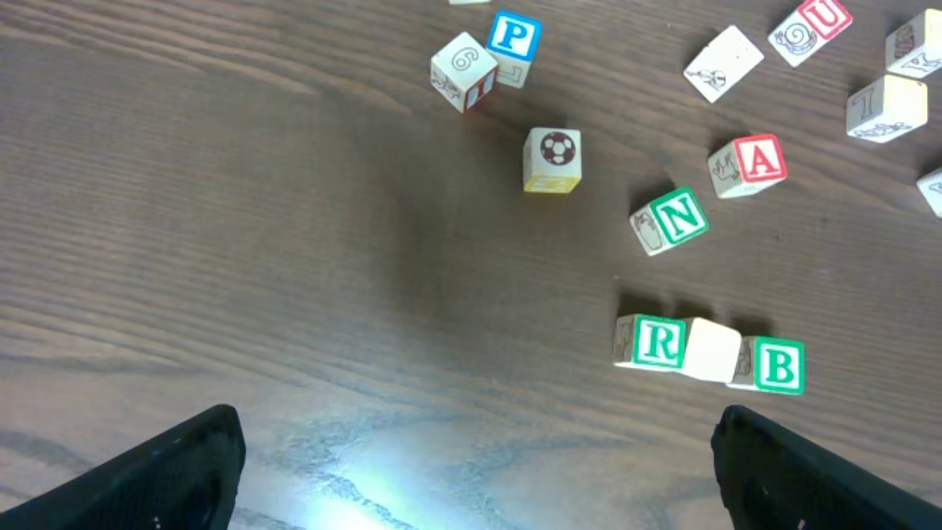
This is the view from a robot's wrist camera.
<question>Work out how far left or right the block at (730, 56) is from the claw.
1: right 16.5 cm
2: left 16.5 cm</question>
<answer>1</answer>
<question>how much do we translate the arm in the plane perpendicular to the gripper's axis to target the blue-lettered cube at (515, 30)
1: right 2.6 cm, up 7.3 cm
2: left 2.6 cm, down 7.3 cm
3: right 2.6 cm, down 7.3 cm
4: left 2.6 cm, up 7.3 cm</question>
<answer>1</answer>
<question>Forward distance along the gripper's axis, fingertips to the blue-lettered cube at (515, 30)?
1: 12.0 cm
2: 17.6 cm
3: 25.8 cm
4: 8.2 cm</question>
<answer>3</answer>
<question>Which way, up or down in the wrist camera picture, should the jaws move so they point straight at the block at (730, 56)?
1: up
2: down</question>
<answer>1</answer>
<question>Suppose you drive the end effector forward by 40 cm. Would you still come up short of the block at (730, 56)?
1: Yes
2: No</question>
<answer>2</answer>
